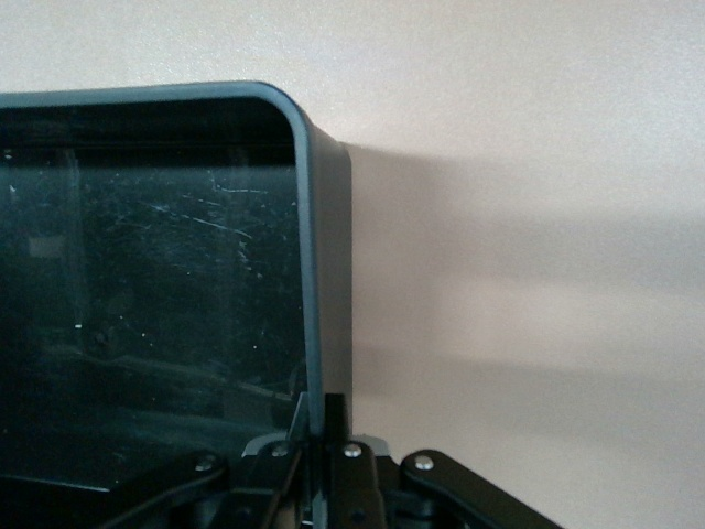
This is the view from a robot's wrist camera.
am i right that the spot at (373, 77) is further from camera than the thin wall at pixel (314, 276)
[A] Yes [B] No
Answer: A
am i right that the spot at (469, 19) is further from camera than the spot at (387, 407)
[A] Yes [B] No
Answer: B
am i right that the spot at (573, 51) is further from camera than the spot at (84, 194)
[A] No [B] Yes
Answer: A
